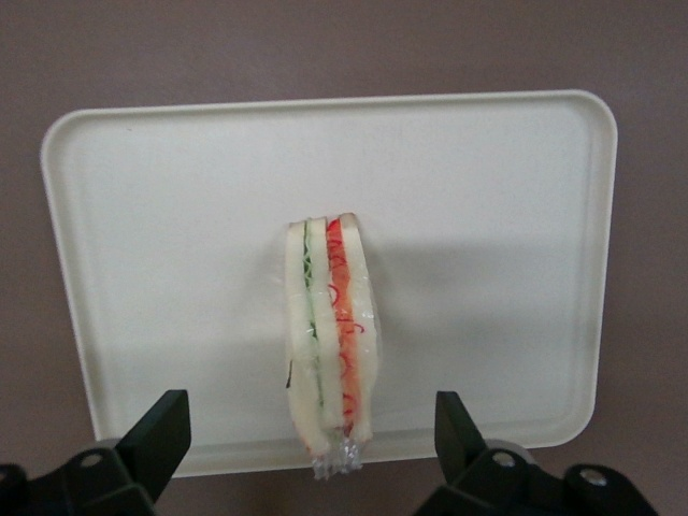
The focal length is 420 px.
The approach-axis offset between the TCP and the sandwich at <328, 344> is 6.6 cm.
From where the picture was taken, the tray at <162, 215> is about 28.0 cm away.
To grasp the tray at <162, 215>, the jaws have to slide left.
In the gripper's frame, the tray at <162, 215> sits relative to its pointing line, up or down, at 6.4 cm up.
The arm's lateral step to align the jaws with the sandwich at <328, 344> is 0.2 cm to the right.
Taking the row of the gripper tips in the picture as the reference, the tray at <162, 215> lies above it.
